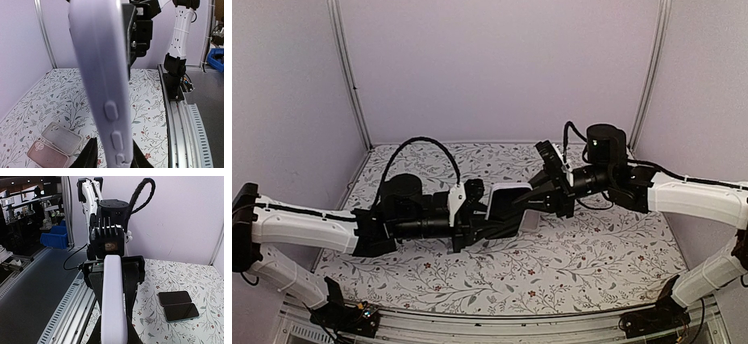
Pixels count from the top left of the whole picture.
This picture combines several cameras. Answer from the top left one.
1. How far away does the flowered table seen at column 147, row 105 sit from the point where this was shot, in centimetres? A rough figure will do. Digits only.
42
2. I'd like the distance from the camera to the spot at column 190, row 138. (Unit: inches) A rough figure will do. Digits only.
11
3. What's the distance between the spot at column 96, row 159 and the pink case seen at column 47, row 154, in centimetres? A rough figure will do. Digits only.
31
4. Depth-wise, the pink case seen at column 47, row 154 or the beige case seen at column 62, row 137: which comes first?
pink case
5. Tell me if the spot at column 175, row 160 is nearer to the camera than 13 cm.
no
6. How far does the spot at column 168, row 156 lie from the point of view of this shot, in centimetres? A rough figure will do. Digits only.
26
